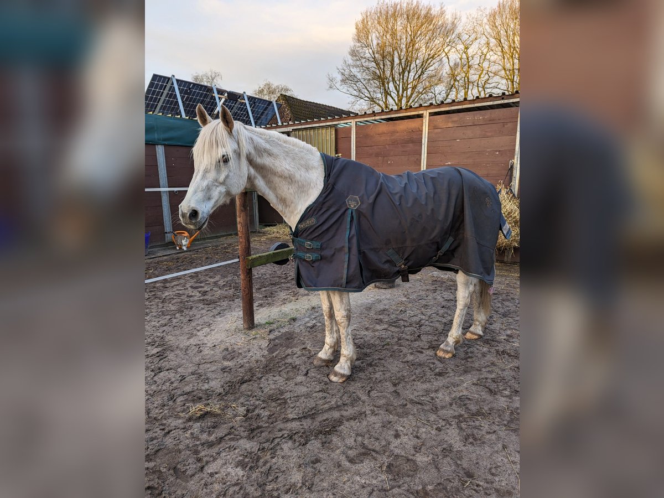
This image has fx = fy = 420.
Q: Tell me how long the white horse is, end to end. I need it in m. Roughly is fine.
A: 2.2
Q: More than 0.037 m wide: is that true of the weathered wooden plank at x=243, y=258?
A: yes
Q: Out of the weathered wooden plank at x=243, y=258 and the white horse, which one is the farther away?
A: weathered wooden plank
